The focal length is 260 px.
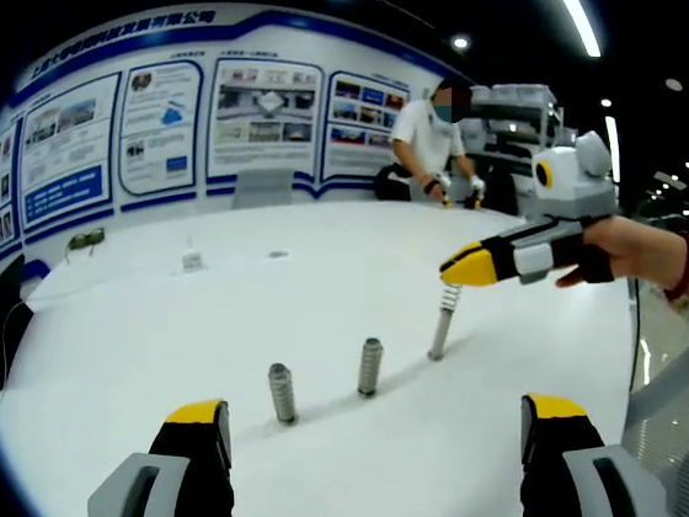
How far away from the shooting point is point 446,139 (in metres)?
1.441

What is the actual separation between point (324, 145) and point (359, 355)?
2293 mm

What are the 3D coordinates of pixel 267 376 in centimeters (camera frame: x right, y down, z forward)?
(-7.4, 10.7, 21.8)

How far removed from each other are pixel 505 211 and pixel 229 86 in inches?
100.05

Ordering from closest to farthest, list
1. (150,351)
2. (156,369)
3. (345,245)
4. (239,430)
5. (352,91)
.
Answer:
(239,430) < (156,369) < (150,351) < (345,245) < (352,91)

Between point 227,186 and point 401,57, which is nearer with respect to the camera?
point 227,186

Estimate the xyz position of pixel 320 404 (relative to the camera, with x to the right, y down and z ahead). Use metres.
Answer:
(-0.022, 0.120, 0.191)

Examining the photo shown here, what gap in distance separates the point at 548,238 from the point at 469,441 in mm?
172

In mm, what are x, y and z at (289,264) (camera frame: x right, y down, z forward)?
(-100, 9, 472)

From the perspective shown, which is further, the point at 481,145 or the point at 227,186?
the point at 481,145

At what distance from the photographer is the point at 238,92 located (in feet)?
5.469

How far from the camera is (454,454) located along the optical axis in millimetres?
139

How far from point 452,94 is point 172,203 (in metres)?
2.103

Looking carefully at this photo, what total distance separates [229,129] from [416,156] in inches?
57.10

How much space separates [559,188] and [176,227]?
3.086 feet

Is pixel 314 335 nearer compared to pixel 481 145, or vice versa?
pixel 314 335

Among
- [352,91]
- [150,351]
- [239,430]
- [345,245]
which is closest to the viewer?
[239,430]

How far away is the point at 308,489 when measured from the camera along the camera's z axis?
11.8cm

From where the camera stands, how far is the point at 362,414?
0.599 feet

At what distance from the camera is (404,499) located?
0.360 ft

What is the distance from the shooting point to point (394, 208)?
1.137 metres

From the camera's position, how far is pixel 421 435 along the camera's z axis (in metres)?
0.160

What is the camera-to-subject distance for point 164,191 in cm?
166.3
